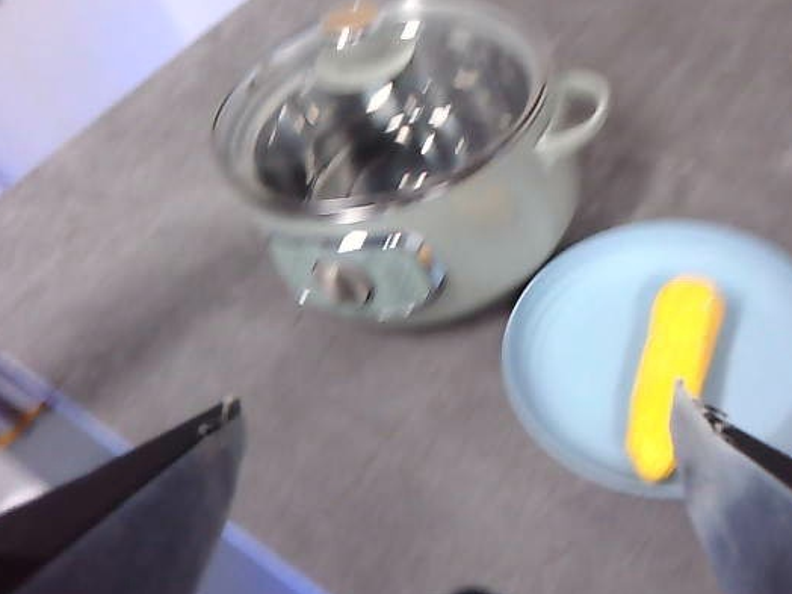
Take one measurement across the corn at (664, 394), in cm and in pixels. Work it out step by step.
Real size: about 13.0 cm
Endpoints: (642, 478), (697, 277)
Apparent size = sqrt((697 - 642)^2 + (478 - 277)^2) = 208 px
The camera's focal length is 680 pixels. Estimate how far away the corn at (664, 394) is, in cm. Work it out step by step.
Depth = focal length * real size / apparent size = 680 * 13.0 / 208 = 42.5 cm
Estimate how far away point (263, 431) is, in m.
0.484
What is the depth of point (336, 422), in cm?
47.4
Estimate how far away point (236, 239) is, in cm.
62.4
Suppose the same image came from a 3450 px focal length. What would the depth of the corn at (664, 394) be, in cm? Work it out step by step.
Depth = focal length * real size / apparent size = 3450 * 13.0 / 208 = 215.6 cm
